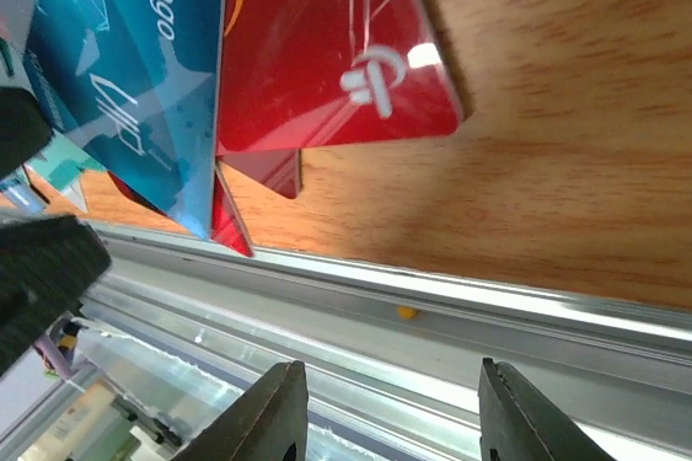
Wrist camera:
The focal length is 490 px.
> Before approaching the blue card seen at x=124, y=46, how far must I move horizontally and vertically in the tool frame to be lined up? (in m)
Left 0.047m and up 0.062m
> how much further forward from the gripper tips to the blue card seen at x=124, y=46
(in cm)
1.7cm
